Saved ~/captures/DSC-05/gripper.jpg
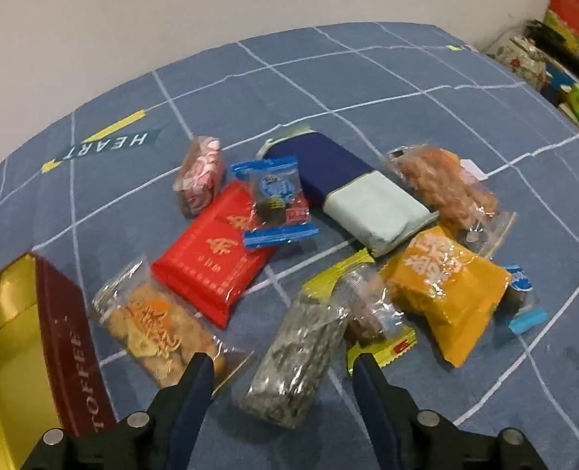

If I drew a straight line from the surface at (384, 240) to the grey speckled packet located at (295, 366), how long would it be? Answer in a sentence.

Between the surface at (384, 240) and the grey speckled packet located at (295, 366), the distance is 3.4 inches.

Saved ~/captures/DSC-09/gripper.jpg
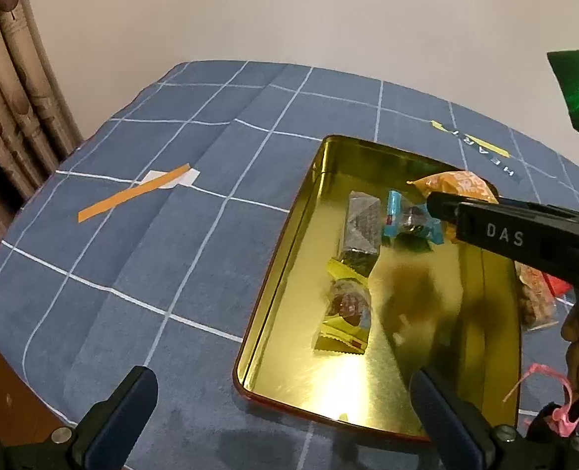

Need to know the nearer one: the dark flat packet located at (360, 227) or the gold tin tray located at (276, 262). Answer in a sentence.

Comparing the dark flat packet located at (360, 227) and the gold tin tray located at (276, 262), the smaller distance from the camera belongs to the gold tin tray.

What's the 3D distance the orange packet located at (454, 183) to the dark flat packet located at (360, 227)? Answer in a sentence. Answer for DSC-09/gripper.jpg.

The vector from the orange packet located at (454, 183) to the dark flat packet located at (360, 227) has a length of 3.0 inches.

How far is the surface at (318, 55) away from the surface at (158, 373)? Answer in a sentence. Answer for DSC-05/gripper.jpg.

The actual distance between the surface at (318, 55) and the surface at (158, 373) is close to 15.2 inches.

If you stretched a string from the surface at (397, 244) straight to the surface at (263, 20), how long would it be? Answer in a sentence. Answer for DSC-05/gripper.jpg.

Taking depth into account, the surface at (397, 244) and the surface at (263, 20) are 15.6 inches apart.

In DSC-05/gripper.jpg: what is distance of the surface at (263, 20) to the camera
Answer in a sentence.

The range from the camera to the surface at (263, 20) is 14.9 inches.

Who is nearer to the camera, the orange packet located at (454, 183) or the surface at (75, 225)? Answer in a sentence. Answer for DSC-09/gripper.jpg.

Of the orange packet located at (454, 183) and the surface at (75, 225), the camera is closer to the orange packet located at (454, 183).

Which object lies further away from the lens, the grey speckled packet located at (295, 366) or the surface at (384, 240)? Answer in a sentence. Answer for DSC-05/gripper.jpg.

Measured from the camera, the farther of the grey speckled packet located at (295, 366) and the surface at (384, 240) is the surface at (384, 240).

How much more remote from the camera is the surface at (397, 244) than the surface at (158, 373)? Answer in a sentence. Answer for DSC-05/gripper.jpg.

Along the optical axis, the surface at (397, 244) is offset behind the surface at (158, 373) by 2.1 inches.

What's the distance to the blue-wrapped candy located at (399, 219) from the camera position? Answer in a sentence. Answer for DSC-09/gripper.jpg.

The range from the camera to the blue-wrapped candy located at (399, 219) is 9.9 inches.

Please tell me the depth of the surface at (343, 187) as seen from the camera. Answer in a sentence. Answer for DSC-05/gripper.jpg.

The depth of the surface at (343, 187) is 7.4 inches.

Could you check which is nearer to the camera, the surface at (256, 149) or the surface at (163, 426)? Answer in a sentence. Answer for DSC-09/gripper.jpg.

Looking at the surface at (256, 149) and the surface at (163, 426), what sits nearer the lens is the surface at (163, 426).

